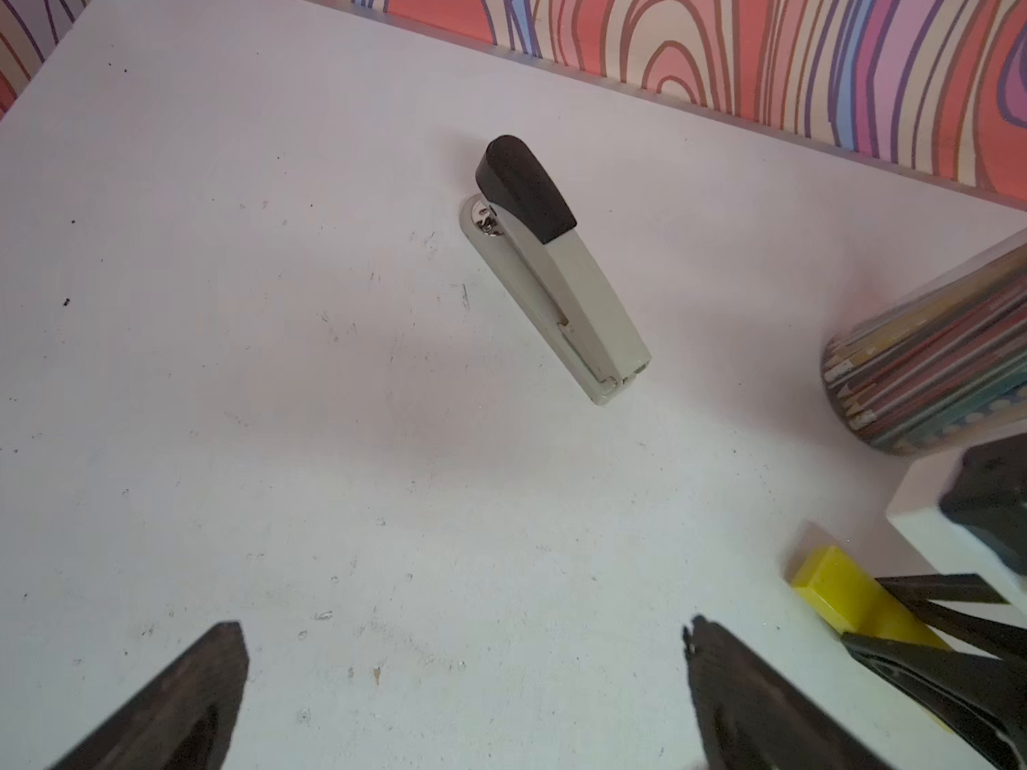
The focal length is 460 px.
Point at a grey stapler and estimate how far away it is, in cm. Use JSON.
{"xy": [516, 219], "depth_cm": 25.4}
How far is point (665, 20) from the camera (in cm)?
35.2
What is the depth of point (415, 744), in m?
0.20
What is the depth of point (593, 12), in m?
0.36
